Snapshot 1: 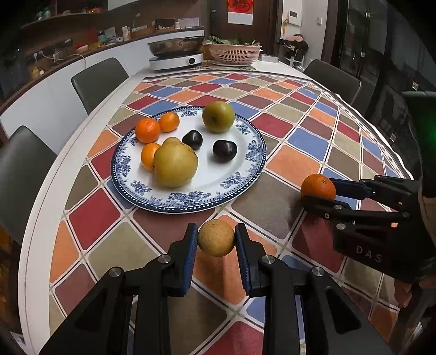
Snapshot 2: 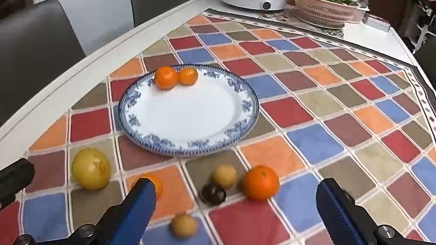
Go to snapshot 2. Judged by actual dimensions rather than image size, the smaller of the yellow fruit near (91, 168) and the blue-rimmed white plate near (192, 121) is the yellow fruit.
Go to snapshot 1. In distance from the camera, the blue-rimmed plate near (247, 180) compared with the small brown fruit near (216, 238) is farther.
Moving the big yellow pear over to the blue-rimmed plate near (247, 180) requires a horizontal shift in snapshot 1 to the right.
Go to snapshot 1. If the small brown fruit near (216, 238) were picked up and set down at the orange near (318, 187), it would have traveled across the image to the right.
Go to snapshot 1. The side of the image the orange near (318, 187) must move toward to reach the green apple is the left.
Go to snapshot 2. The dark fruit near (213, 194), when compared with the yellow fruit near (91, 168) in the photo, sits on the right.
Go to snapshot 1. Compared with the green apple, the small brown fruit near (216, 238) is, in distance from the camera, closer.
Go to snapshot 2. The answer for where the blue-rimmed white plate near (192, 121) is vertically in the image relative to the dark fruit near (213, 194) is up.
